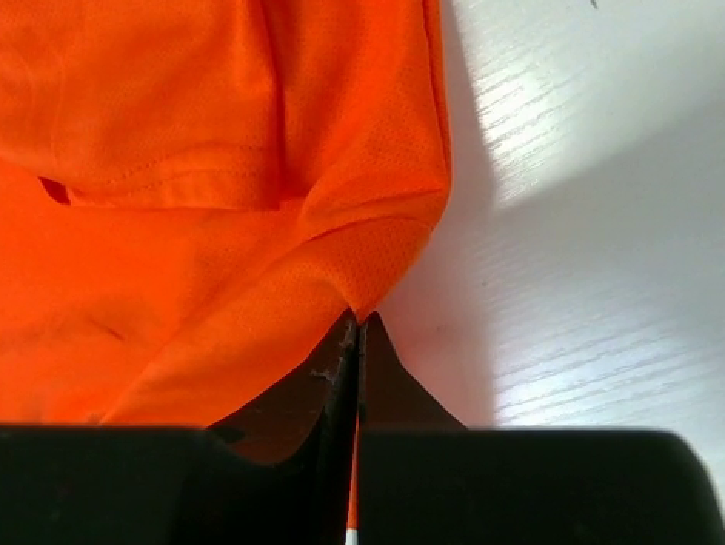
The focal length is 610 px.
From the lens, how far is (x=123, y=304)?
22.6 centimetres

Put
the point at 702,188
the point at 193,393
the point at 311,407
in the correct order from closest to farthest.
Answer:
the point at 311,407 → the point at 702,188 → the point at 193,393

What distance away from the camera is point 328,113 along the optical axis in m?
0.165

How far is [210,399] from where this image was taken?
0.665 ft

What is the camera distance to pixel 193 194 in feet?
0.601

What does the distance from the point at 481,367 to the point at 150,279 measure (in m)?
0.118

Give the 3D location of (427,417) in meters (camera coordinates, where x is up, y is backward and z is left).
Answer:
(-0.020, -0.085, -0.009)

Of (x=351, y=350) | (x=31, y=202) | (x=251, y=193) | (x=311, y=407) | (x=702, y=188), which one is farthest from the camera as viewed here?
(x=31, y=202)

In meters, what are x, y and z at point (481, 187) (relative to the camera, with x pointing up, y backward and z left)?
(0.024, -0.168, -0.033)

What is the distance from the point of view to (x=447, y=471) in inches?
1.30

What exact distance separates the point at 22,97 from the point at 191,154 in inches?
2.80

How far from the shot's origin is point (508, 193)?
0.166 m

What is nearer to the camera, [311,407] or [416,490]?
[416,490]

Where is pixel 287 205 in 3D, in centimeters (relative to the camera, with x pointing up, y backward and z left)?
(2.0, -18.1, 2.2)

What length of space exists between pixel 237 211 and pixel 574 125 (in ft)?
0.334

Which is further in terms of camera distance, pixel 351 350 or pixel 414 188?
pixel 414 188

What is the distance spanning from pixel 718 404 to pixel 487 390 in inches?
2.53

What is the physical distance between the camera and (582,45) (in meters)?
0.145

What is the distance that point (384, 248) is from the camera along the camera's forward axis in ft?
0.518

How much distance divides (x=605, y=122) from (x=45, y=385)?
242 millimetres

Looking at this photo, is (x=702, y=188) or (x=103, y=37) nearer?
(x=702, y=188)

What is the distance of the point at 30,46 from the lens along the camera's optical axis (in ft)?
0.642

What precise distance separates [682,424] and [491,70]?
112 millimetres
